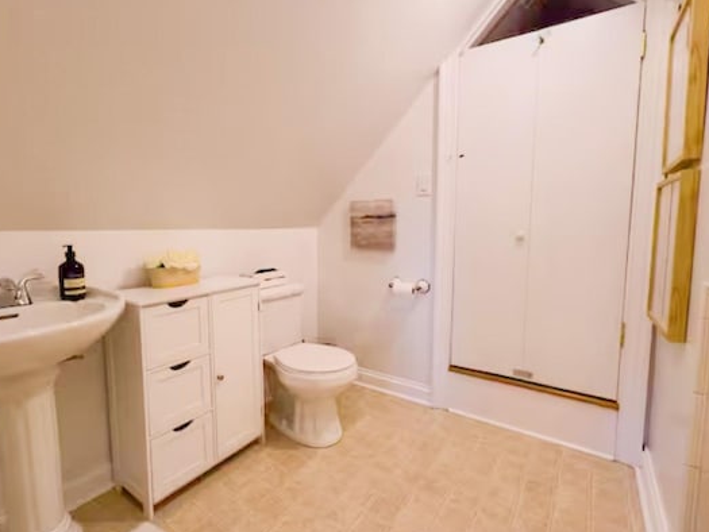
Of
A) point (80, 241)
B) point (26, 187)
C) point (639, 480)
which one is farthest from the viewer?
point (639, 480)

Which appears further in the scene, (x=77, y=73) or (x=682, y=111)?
(x=682, y=111)

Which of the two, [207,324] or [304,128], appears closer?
[207,324]

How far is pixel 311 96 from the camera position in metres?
1.71

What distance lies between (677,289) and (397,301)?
4.54 ft

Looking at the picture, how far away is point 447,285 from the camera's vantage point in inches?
87.2

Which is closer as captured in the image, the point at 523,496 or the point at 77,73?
the point at 77,73

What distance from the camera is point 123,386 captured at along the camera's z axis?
57.3 inches

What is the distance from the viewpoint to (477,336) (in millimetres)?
2180

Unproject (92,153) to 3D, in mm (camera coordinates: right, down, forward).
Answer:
(-916, -394, 1257)

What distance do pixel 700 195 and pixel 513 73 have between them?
1093mm

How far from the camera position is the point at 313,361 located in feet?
6.23

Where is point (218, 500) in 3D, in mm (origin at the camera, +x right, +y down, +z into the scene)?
(-557, 945, 1534)

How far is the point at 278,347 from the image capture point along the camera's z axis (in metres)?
2.11

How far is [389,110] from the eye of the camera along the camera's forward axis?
7.05 ft

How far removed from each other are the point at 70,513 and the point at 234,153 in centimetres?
159

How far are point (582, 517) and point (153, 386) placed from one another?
1694 mm

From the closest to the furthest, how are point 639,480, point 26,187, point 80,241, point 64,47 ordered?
point 64,47, point 26,187, point 80,241, point 639,480

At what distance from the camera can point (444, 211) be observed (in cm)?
217

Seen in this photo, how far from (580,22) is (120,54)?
6.33 ft

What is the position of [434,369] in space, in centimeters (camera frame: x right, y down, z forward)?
(46, 60, 231)

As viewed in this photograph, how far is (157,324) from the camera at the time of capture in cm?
138

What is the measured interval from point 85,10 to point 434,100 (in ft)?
5.56
